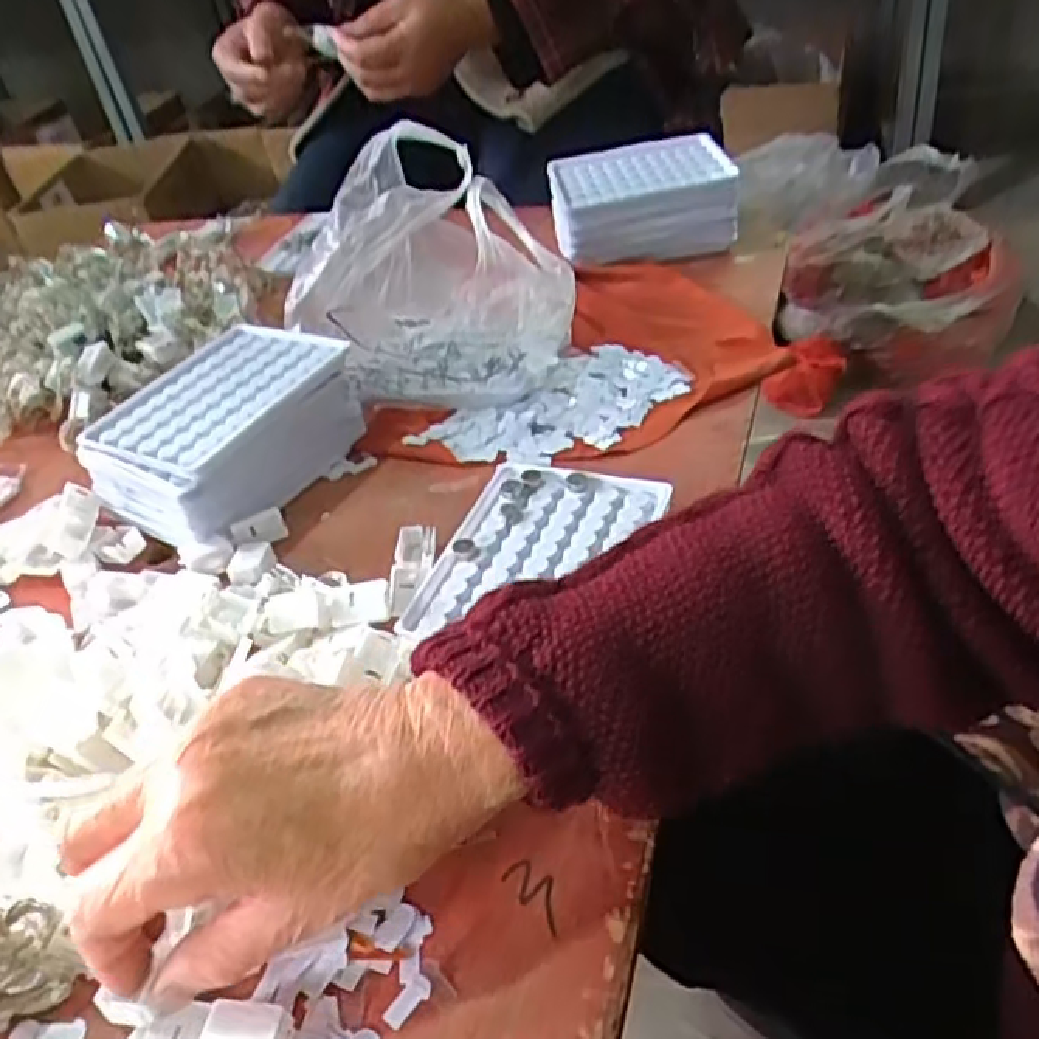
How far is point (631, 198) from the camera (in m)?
0.671
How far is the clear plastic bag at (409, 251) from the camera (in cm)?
58.7
